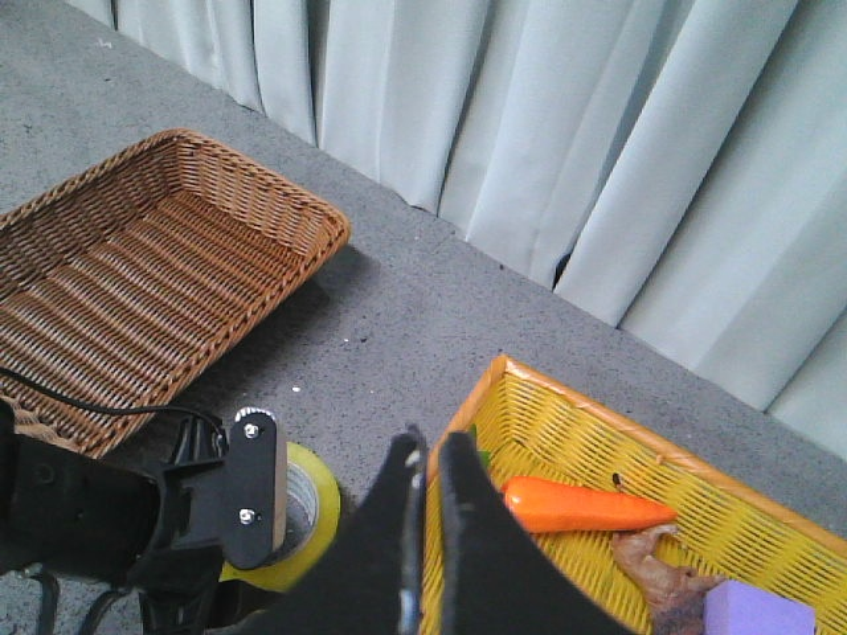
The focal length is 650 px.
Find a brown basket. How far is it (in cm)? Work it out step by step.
Position in the image: (139, 267)
Opposite edges: (14, 370), (254, 162)
Apparent span = √((254 - 14)² + (370 - 162)²) = 318 px
Actual span ≈ 27.9 cm
Distance from the camera = focal length · actual span / apparent span = 650 · 27.9 / 318 = 57.0 cm
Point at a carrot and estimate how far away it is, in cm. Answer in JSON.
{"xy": [545, 506], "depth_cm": 48.8}
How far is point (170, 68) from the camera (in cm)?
85.4
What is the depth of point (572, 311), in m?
0.69
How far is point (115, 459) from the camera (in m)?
0.50
